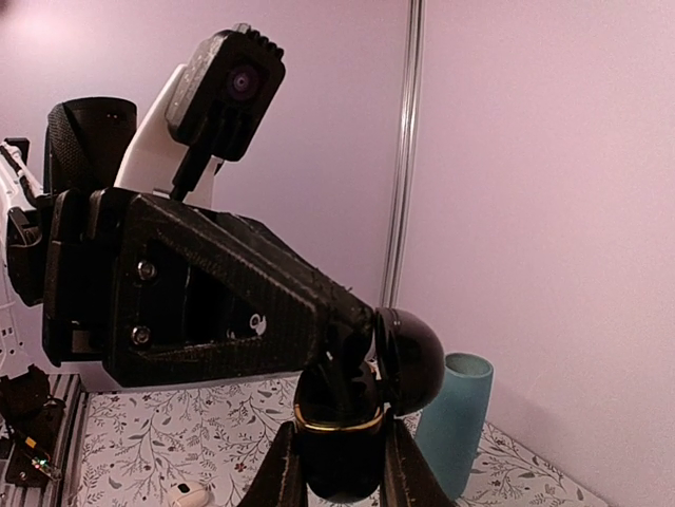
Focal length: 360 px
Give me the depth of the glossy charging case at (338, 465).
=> About 7.4 cm
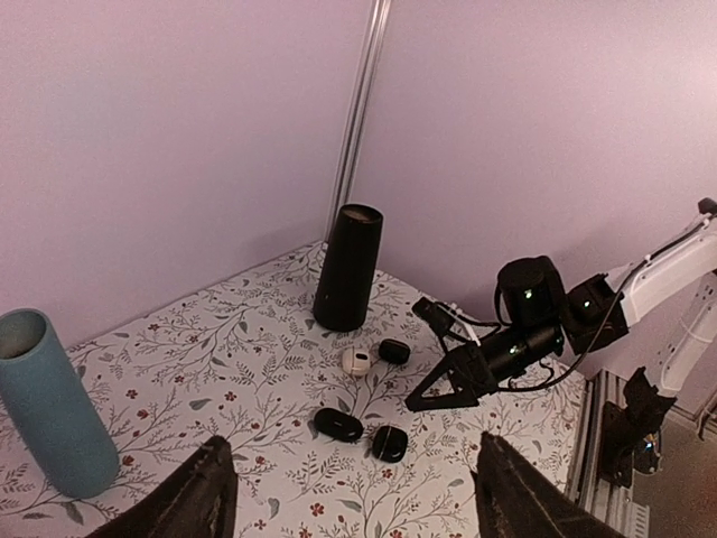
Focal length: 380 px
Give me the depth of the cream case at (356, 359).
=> About 58.3 cm
